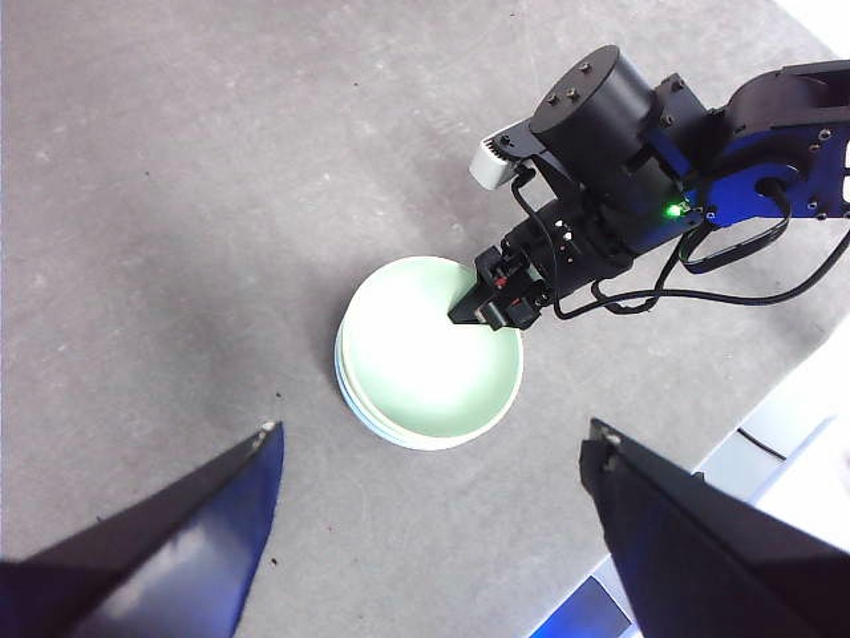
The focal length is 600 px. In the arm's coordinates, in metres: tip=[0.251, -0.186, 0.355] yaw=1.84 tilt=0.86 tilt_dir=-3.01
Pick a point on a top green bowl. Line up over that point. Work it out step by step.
Top green bowl: pixel (428, 351)
Where the gripper would land: (363, 584)
Offset right in the image ~ 0.041 m
Offset up in the image ~ 0.167 m
Image right, in the arm's axes = (cos(yaw), sin(yaw)) = (cos(1.84), sin(1.84)) = (-0.266, 0.964)
Image up, in the arm's axes = (-sin(yaw), cos(yaw)) = (-0.964, -0.266)
Move = offset right * image right + offset up * image up = 0.041 * (-0.266, 0.964) + 0.167 * (-0.964, -0.266) = (-0.172, -0.005) m
Target = tip + move = (0.251, -0.186) + (-0.172, -0.005) = (0.079, -0.191) m
Length of the move = sqrt((-0.172)**2 + (-0.005)**2) = 0.172 m
Already lined up (within 0.02 m)? 0.172 >= 0.02, so no
